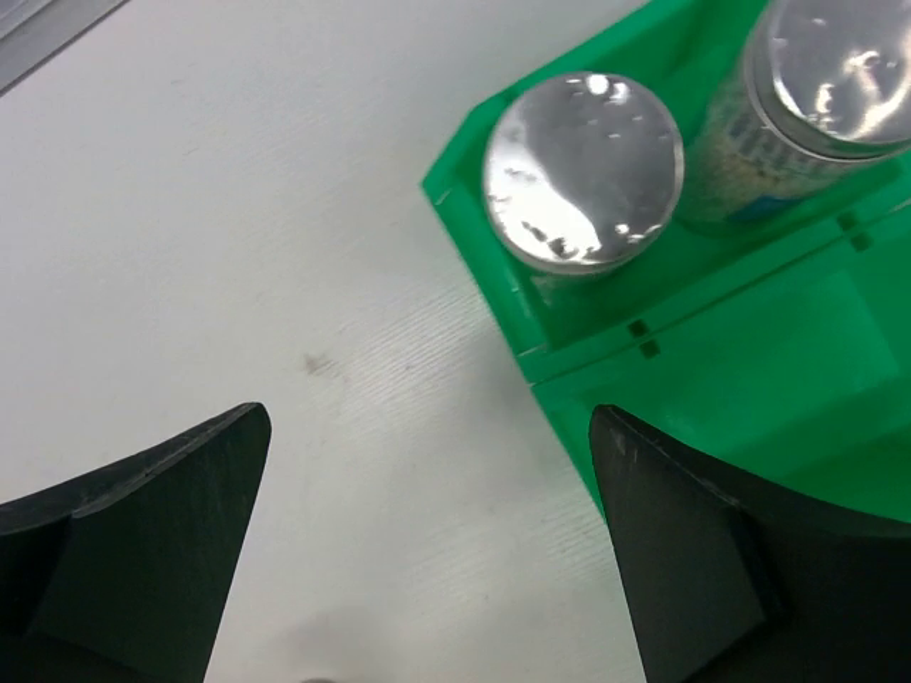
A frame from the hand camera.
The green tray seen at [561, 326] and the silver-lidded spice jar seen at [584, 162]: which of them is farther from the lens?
The green tray.
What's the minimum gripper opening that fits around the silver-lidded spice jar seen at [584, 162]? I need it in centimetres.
5.6 centimetres.
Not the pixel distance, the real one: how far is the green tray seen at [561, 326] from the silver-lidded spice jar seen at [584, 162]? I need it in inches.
5.8 inches.
